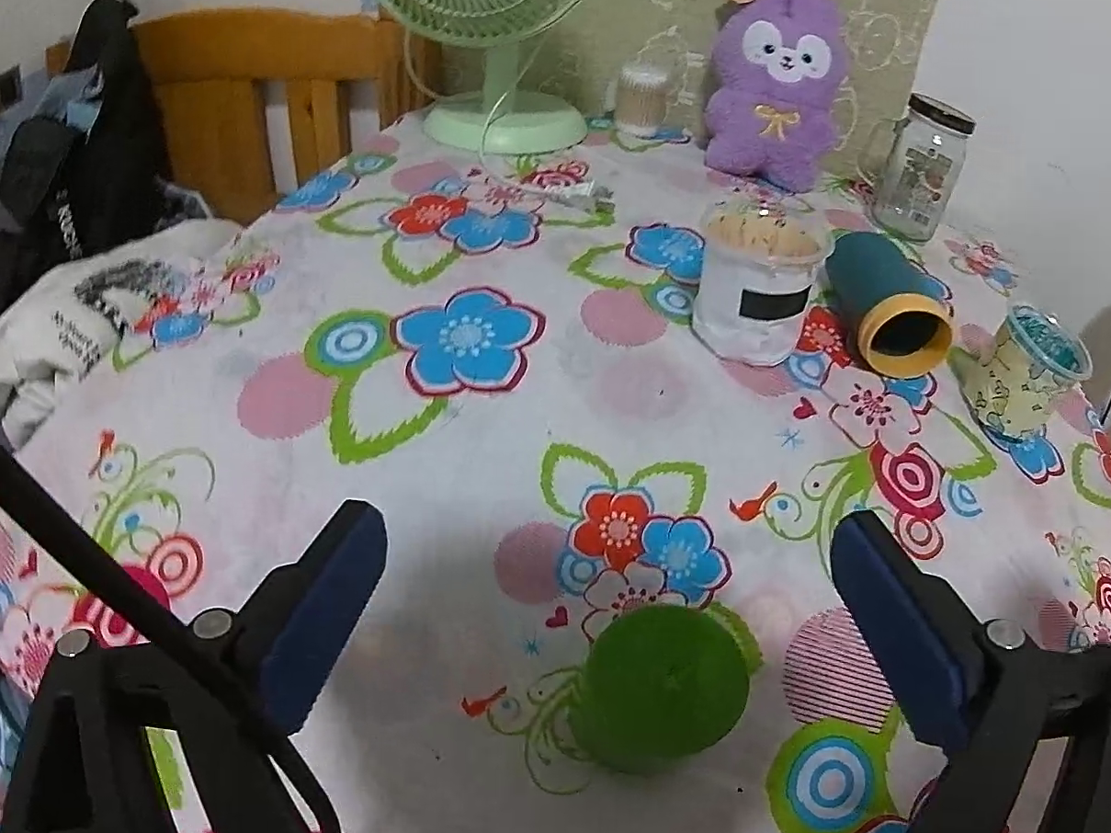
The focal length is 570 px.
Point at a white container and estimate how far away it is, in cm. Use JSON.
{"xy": [760, 280], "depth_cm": 28.7}
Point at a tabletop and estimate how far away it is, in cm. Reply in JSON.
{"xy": [506, 405], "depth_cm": 27.8}
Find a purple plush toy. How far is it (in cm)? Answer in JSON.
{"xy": [777, 94], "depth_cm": 49.6}
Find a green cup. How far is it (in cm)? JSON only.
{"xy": [661, 686], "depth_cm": 14.2}
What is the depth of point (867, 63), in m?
0.537
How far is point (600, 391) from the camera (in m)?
0.294
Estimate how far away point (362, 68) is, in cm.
60.5
